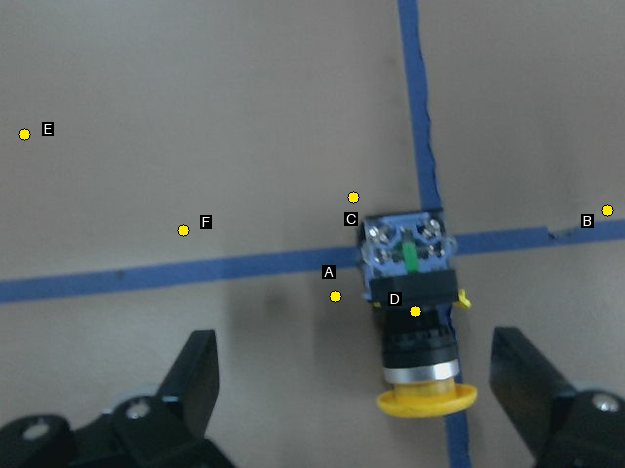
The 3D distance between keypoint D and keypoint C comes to 61 mm.
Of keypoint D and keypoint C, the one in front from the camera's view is keypoint D.
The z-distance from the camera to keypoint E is 201 mm.
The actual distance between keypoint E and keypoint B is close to 270 mm.
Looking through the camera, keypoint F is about 201 mm away.
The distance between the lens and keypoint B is 216 mm.
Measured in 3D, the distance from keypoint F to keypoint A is 73 mm.
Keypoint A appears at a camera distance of 202 mm.
